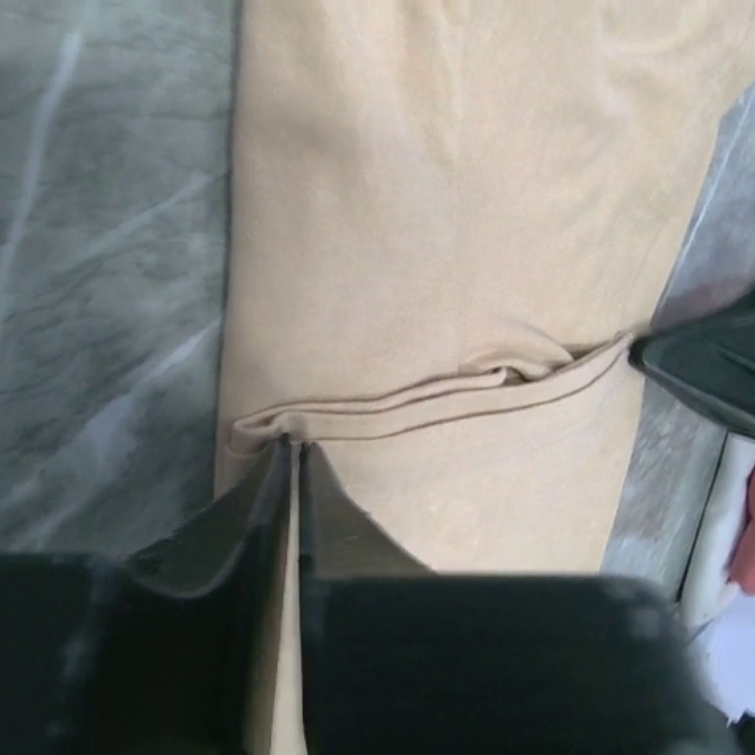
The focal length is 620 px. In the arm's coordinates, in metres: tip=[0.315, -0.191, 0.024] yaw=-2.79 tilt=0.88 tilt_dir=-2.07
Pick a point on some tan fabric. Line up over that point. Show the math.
Tan fabric: pixel (470, 175)
Going straight down, the gripper lands at: (274, 443)
Gap right in the picture ≈ 0.064 m
Gap up in the picture ≈ 0.063 m
Picture right, in the arm's axes = (cos(yaw), sin(yaw)) = (cos(-2.79), sin(-2.79)) = (-0.939, -0.344)
Picture up, in the arm's axes = (-sin(yaw), cos(yaw)) = (0.344, -0.939)
Move = gap right × picture right + gap up × picture up = 0.064 × (-0.939, -0.344) + 0.063 × (0.344, -0.939) = (-0.038, -0.081) m
Goal = tip + move = (0.315, -0.191) + (-0.038, -0.081) = (0.277, -0.272) m
Length of the move = √((-0.038)² + (-0.081)²) = 0.089 m
Already lined up (within 0.02 m)? 0.089 ≥ 0.02, so no
